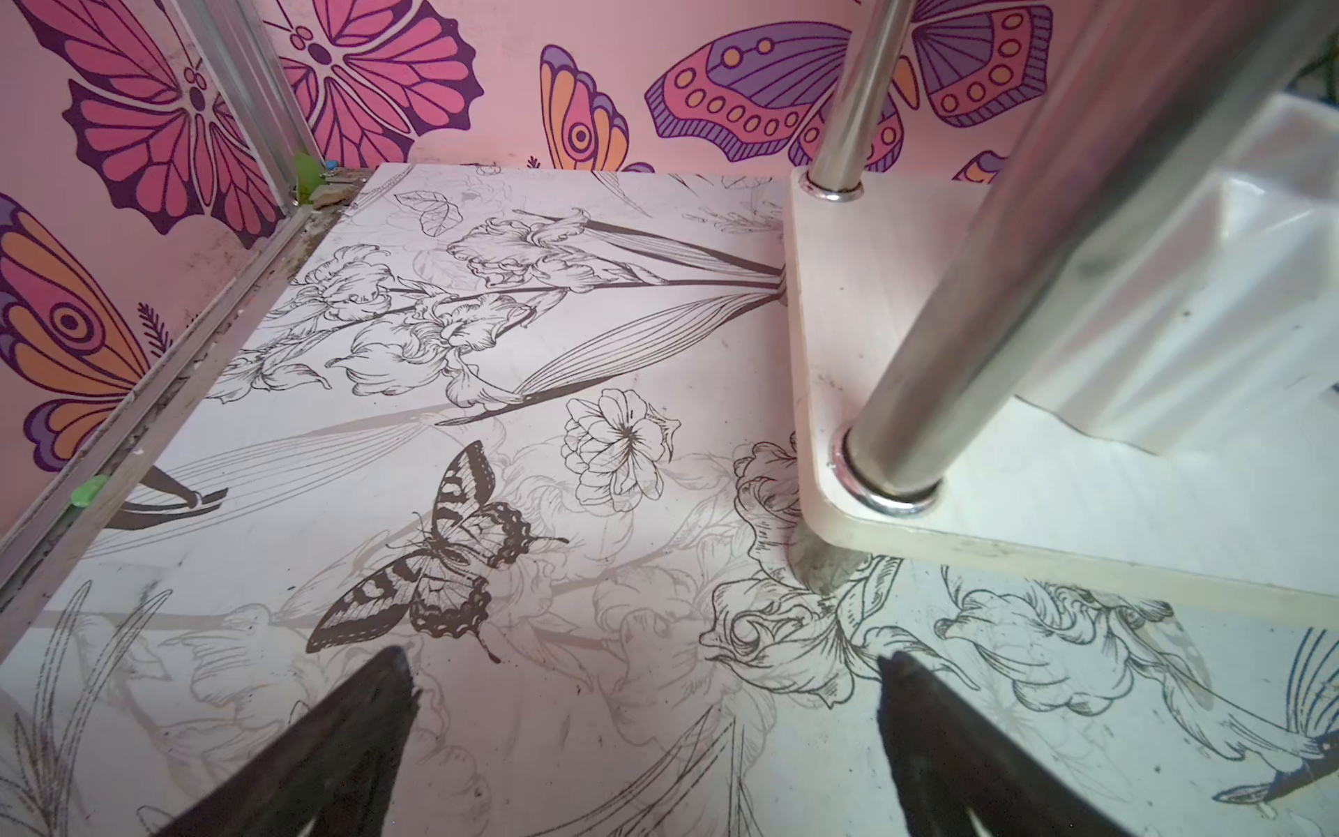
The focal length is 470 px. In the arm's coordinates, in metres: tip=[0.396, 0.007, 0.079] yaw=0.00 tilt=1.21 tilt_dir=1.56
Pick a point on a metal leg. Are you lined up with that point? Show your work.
Metal leg: at (1141, 114)
Going straight down, the gripper lands at: (641, 741)
Gap right in the picture ≈ 0.062 m
Gap up in the picture ≈ 0.041 m
Picture right, in the arm's axes = (cos(yaw), sin(yaw)) = (cos(0.00), sin(0.00)) = (1.000, 0.000)
Picture up, in the arm's axes = (-sin(yaw), cos(yaw)) = (0.000, 1.000)
Move = gap right * picture right + gap up * picture up = 0.062 * (1.000, 0.000) + 0.041 * (0.000, 1.000) = (0.062, 0.041) m
Goal = tip + move = (0.396, 0.007) + (0.062, 0.041) = (0.458, 0.048) m
Distance to move = sqrt(0.062^2 + 0.041^2) = 0.074 m
Lined up (within 0.02 m)? 0.074 >= 0.02, so no
